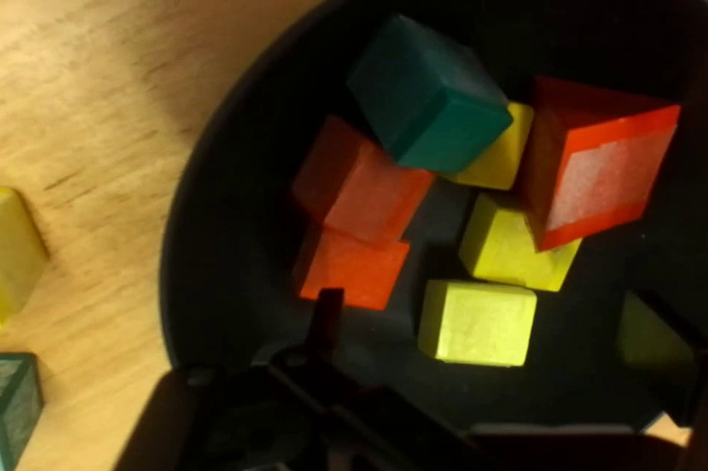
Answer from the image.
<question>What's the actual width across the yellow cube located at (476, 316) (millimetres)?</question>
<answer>40 mm</answer>
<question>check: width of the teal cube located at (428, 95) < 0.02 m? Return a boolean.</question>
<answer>False</answer>
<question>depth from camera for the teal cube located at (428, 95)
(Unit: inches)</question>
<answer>5.1 in</answer>
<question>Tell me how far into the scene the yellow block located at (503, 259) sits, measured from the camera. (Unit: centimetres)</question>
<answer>18.4 cm</answer>
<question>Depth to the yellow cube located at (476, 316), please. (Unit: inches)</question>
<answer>7.4 in</answer>
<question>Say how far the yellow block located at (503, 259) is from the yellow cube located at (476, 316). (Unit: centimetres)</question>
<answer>2.2 cm</answer>
